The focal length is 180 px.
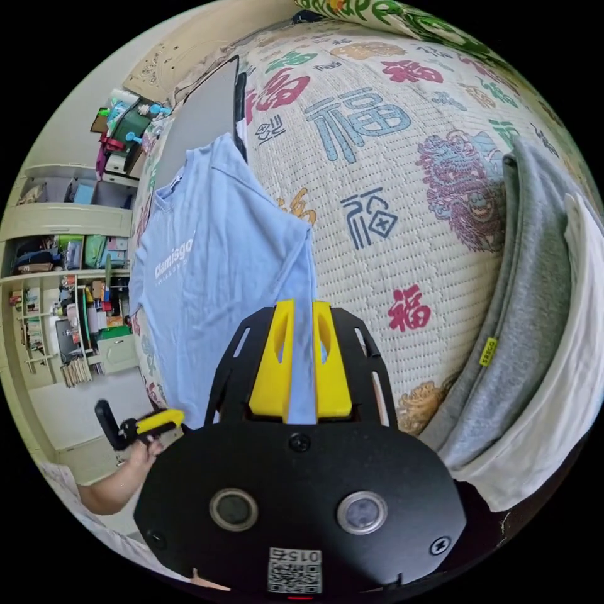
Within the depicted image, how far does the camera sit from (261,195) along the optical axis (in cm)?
25.5

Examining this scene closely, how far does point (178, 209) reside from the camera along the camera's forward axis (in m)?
0.389

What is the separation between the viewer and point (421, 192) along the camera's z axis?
0.596ft

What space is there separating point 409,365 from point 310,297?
0.176 m

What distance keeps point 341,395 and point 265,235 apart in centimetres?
26.4

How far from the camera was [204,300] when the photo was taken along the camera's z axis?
1.136 ft

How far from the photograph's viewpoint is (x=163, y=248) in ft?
1.460

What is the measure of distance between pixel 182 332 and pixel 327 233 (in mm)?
440

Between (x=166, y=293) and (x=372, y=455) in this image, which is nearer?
(x=372, y=455)

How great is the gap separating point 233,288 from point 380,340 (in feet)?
0.850

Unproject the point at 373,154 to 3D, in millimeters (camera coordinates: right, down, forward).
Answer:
(109, -236, 201)

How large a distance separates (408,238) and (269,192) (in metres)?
0.245

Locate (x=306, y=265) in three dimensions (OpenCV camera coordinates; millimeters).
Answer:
(5, -63, 261)

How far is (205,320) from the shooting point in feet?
1.159

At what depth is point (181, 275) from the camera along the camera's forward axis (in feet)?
1.301

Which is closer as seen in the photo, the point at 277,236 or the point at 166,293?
the point at 277,236

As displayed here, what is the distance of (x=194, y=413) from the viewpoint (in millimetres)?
433

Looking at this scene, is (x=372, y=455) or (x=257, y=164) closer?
(x=372, y=455)

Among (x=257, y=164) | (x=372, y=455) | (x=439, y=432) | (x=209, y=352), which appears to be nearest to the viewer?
(x=372, y=455)

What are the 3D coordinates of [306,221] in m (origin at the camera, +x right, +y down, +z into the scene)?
(0.005, -0.124, 0.239)

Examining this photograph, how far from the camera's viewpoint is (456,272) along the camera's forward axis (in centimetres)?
17.9

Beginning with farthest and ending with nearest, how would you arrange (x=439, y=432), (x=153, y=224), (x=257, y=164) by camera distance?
(x=153, y=224) → (x=257, y=164) → (x=439, y=432)

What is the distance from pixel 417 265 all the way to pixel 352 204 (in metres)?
0.126
